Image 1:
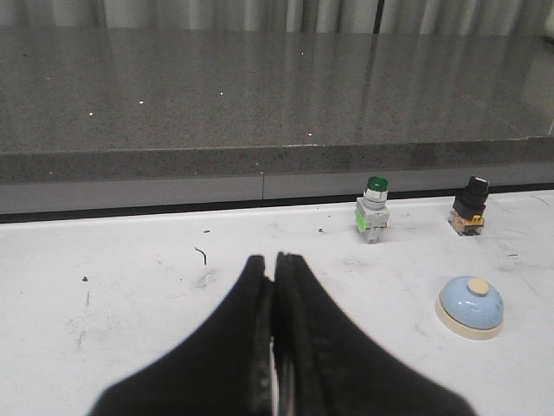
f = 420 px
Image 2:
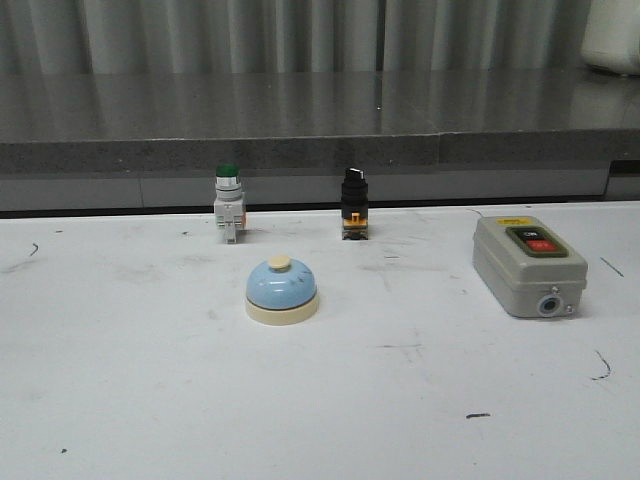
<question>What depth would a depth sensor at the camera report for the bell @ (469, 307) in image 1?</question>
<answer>About 40.8 cm.</answer>
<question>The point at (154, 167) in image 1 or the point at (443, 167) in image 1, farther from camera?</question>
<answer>The point at (443, 167) in image 1.</answer>
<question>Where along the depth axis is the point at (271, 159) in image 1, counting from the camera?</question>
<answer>About 54.1 cm.</answer>
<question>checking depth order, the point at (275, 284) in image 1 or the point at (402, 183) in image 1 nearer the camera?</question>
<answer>The point at (275, 284) in image 1.</answer>
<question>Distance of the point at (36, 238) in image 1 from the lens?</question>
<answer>About 50.3 cm.</answer>
